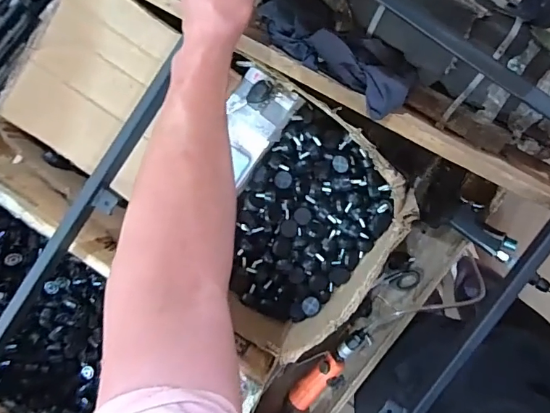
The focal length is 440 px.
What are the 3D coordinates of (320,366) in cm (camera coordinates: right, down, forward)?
(8.4, 27.0, 78.8)

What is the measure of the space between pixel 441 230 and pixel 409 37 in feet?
1.18

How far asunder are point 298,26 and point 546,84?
308mm

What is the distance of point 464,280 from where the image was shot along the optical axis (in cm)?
120.7

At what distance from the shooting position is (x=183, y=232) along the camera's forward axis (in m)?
0.38

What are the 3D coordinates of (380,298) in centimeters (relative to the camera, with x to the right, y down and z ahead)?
(19.2, 16.2, 78.9)

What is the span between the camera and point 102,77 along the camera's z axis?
2.187 ft

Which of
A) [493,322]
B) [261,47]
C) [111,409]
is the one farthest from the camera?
[261,47]

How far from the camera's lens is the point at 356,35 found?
20.73 inches

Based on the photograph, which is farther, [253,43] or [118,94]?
[118,94]

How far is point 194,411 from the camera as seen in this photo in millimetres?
299

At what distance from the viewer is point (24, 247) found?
0.79 m

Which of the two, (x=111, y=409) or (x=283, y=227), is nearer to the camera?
(x=111, y=409)

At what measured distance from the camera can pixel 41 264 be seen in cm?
62.3

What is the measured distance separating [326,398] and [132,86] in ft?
2.05

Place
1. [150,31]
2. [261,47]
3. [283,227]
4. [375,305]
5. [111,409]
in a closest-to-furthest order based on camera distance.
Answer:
[111,409] → [261,47] → [150,31] → [283,227] → [375,305]

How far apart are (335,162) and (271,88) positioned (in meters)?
0.14

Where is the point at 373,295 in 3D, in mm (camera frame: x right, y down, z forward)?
(179, 157, 791)

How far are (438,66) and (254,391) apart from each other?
48.5 centimetres

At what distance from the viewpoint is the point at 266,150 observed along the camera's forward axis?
0.69 metres

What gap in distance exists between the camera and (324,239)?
703 mm

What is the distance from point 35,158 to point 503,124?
0.68 metres
